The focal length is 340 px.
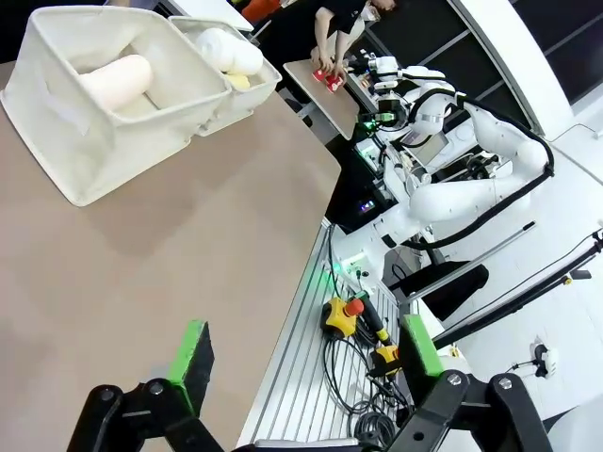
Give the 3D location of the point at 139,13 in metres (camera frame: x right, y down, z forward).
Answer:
(-0.258, -0.353, 0.429)

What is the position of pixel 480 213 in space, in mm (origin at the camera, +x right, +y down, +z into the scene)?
(493, -50, 843)

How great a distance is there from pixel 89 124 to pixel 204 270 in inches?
9.53

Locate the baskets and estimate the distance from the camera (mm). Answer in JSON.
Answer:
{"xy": [86, 113], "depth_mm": 288}

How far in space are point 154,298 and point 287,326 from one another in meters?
0.425

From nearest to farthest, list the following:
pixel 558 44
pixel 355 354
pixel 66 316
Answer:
pixel 66 316 → pixel 355 354 → pixel 558 44

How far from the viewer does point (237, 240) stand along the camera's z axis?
0.531m

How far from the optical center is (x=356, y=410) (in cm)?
73.8

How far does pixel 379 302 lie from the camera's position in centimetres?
112.9

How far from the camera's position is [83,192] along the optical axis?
0.340 m

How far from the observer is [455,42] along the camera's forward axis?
315.7 cm

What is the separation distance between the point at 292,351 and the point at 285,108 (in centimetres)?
73.3

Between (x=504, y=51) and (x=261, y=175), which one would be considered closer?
(x=261, y=175)

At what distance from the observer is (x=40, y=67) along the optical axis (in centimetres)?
27.1

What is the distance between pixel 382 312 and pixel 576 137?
3594 millimetres

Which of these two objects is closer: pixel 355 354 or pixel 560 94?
pixel 355 354

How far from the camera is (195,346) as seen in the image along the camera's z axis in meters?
0.115

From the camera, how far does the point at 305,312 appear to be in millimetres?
820

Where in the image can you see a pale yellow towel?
(240,84)
